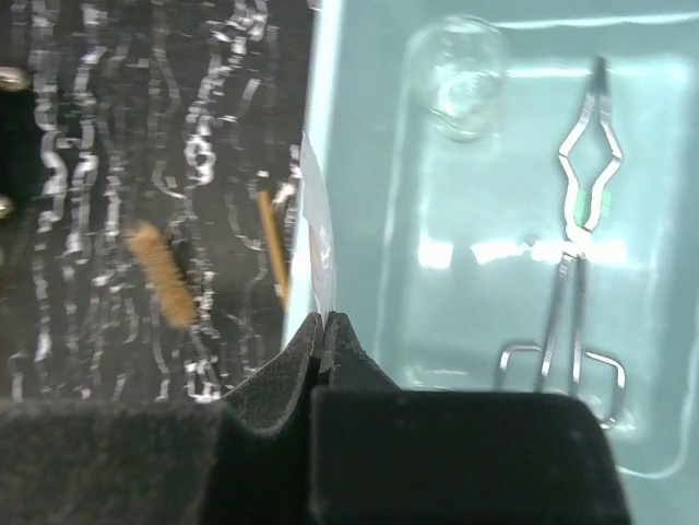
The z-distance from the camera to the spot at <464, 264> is 33cm.
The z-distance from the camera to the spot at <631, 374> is 30cm.
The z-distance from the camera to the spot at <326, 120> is 21cm.
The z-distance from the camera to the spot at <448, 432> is 3cm.
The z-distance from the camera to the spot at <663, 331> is 29cm.
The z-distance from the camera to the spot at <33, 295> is 47cm.
